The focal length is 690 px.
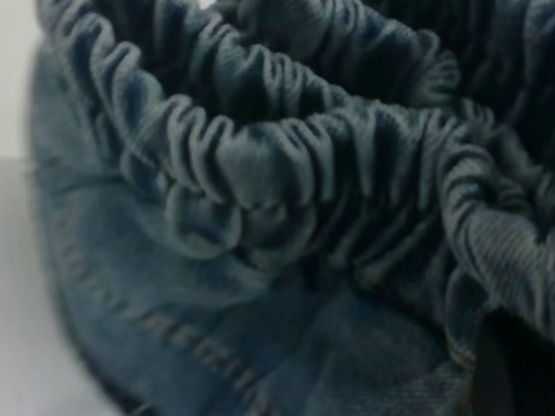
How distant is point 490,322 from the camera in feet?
0.401

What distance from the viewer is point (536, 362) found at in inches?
4.20

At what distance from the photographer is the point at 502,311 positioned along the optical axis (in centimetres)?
12.4

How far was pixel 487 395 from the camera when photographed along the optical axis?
117mm

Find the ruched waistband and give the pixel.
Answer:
(291, 154)

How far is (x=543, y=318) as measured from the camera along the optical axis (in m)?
0.111
